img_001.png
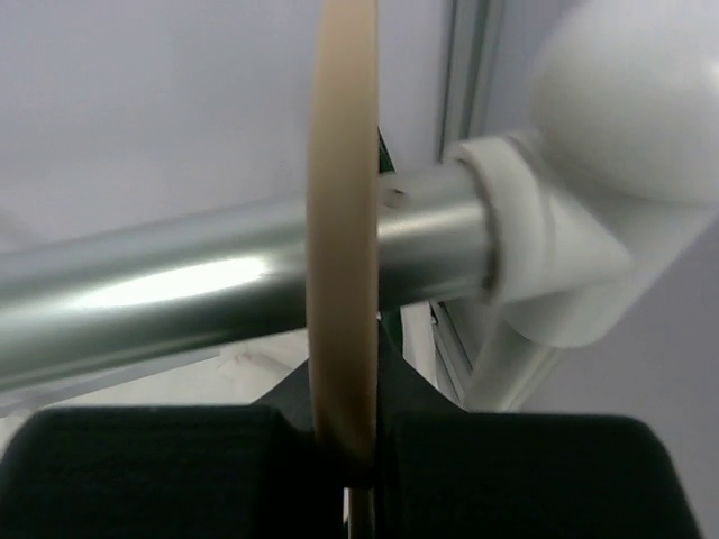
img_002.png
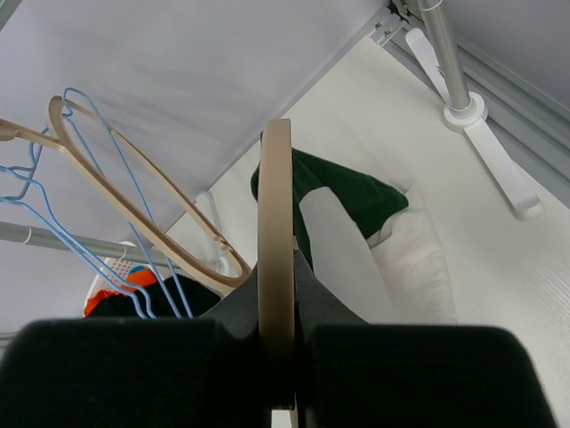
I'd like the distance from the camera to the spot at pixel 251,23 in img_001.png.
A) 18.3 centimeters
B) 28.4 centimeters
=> B
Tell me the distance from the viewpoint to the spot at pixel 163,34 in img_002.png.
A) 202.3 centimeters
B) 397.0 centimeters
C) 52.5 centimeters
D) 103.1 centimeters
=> C
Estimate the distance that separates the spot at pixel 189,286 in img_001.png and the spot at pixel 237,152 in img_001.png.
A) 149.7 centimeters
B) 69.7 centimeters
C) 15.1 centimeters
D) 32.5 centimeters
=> D
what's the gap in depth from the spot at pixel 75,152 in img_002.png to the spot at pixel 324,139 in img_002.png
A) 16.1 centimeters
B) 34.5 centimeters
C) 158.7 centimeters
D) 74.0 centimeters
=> B
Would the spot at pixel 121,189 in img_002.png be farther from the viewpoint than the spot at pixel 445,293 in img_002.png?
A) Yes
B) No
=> A
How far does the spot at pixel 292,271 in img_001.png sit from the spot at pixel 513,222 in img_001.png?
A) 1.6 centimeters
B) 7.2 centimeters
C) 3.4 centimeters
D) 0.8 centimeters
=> C
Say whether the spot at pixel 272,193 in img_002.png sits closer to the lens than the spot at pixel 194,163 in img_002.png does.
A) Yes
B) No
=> A
